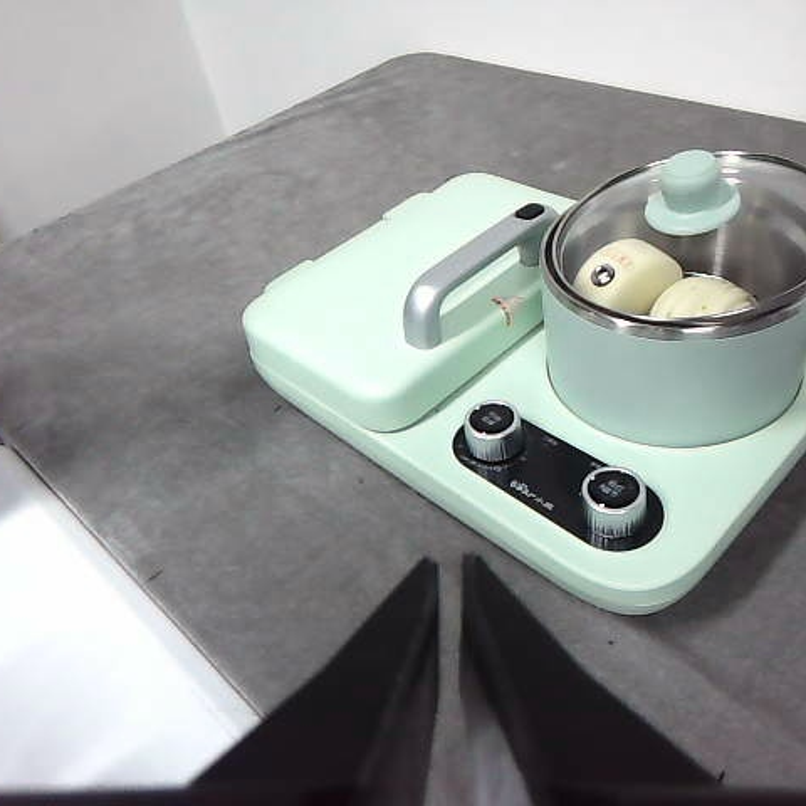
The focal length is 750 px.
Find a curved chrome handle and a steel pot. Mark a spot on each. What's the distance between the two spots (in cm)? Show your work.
Curved chrome handle: at (521, 230), depth ≈ 49.0 cm
Steel pot: at (659, 382), depth ≈ 40.0 cm
Difference in the image plane ≈ 11.9 cm
Depth difference = 49.0 - 40.0 = 9.0 cm
Distance = sqrt(difference in the image plane^2 + depth difference^2) = sqrt(11.9^2 + 9.0^2) = 14.9 cm
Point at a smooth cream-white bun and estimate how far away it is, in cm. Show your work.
Pixel: (625, 276)
Edges: (594, 252), (655, 298)
Span in the image = sqrt((655 - 594)^2 + (298 - 252)^2) = 76 px
Real span ≈ 4.5 cm
Depth = focal length * real span / span in the image = 750 * 4.5 / 76 = 44.4 cm
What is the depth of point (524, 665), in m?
0.09
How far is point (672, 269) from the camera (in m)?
0.45
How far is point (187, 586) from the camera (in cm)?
47.4
